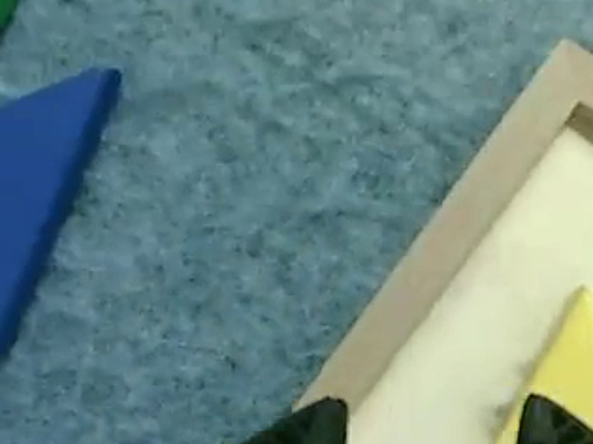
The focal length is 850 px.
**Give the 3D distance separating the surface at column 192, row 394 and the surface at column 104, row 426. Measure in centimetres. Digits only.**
1.9

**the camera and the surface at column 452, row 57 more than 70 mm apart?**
Yes

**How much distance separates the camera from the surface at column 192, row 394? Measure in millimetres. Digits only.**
176

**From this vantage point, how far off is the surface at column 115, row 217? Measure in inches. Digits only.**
7.2

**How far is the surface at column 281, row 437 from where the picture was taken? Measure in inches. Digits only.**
4.4

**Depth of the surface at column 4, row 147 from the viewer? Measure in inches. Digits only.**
7.1

